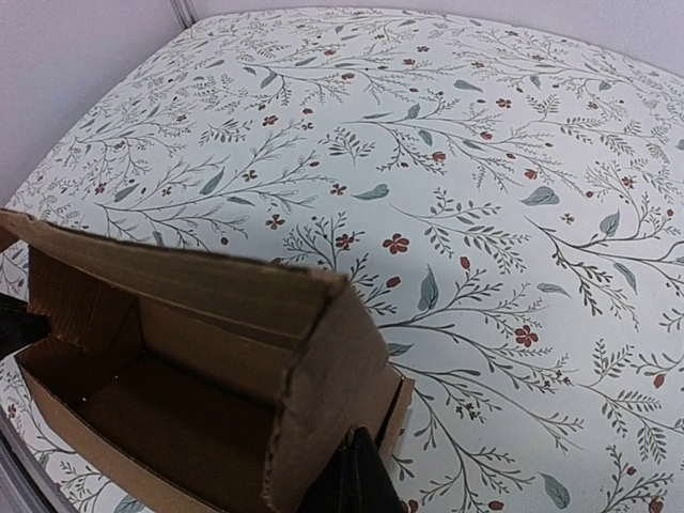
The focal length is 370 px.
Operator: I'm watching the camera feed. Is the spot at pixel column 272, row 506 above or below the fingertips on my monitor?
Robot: Below
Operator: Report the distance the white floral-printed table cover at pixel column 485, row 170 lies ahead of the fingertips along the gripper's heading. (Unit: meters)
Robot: 0.211 m
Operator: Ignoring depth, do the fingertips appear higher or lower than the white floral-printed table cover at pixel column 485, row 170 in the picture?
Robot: Lower
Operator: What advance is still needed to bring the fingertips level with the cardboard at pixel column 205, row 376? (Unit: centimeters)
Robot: 8.5 cm
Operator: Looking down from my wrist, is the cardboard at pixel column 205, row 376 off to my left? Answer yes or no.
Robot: Yes
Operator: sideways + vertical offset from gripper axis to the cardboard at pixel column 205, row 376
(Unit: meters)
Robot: 0.081 m to the left / 0.059 m down
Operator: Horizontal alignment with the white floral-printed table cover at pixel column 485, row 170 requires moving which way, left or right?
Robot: Right
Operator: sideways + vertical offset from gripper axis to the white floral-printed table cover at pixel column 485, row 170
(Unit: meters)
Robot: 0.113 m to the right / 0.034 m up
